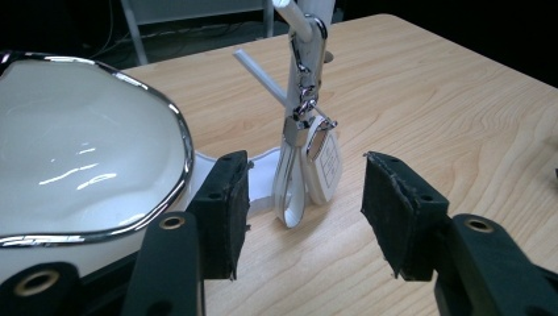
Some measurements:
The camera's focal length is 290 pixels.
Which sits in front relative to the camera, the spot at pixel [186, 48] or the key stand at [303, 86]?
The key stand at [303, 86]
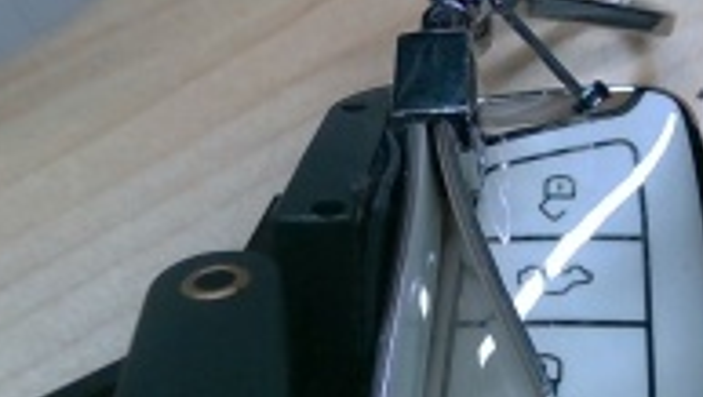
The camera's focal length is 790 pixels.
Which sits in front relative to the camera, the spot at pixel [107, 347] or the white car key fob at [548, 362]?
The white car key fob at [548, 362]
